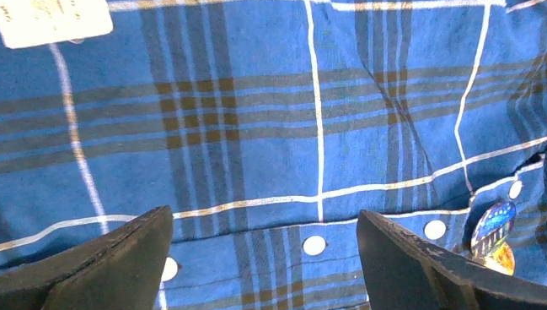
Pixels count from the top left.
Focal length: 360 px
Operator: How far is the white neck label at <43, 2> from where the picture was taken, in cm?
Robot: Roughly 16.1 centimetres.
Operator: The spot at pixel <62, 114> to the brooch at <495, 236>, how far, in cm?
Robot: Roughly 27.4 centimetres.
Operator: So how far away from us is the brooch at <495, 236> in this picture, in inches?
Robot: Roughly 9.7 inches.
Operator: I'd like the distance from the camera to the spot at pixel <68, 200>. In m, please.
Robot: Roughly 0.175 metres.
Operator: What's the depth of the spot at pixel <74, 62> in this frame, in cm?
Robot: Roughly 16.8 centimetres.
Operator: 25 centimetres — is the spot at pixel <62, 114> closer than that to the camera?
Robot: Yes.
